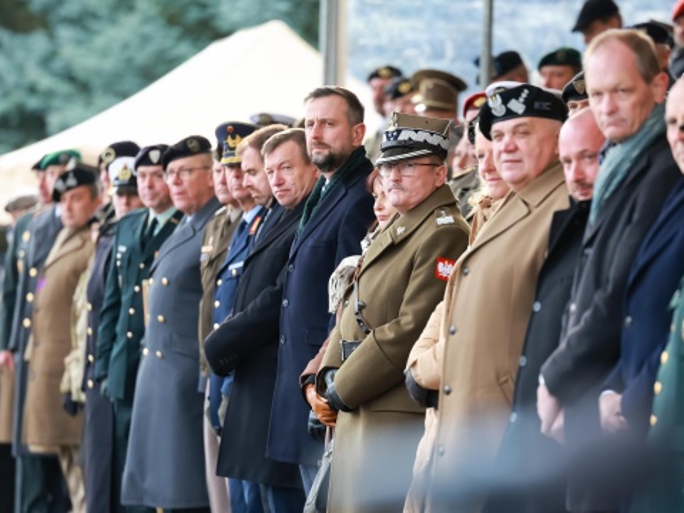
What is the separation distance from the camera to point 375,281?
48.9ft

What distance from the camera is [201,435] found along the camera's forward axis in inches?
778

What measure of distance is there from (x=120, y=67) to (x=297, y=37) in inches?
1012

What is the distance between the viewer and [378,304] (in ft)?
48.7

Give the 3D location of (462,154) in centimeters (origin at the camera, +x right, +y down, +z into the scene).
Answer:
(58, -49, 1895)

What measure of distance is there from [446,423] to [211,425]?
5689 mm

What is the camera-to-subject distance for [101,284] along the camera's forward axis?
22.5 metres

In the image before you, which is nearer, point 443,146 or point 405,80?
point 443,146

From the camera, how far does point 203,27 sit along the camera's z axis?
58391 millimetres

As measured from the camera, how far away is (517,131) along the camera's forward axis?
517 inches

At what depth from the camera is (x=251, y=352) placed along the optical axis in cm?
1725

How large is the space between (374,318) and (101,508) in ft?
23.4

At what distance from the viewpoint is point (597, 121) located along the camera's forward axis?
11.6 metres

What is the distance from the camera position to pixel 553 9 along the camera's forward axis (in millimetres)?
28677

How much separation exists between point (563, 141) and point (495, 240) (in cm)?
81

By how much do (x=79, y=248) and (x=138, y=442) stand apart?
4.21 meters

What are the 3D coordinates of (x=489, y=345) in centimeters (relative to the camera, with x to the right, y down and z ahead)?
(48, 29, 1272)

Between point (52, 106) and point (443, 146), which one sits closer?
point (443, 146)

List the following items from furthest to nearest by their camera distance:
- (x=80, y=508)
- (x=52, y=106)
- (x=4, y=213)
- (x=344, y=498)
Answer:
(x=52, y=106), (x=4, y=213), (x=80, y=508), (x=344, y=498)

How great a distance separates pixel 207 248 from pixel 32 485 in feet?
18.5

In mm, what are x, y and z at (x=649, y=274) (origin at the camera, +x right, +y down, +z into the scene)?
(842, 49, 10713)

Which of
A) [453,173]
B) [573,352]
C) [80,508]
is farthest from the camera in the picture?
[80,508]

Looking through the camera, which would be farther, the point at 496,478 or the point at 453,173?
the point at 453,173
